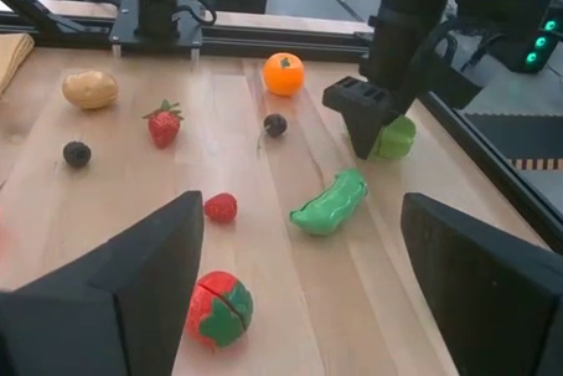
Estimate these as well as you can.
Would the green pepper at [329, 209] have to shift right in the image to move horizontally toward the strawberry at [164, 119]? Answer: no
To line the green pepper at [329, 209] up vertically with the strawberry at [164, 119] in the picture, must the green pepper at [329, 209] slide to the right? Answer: no
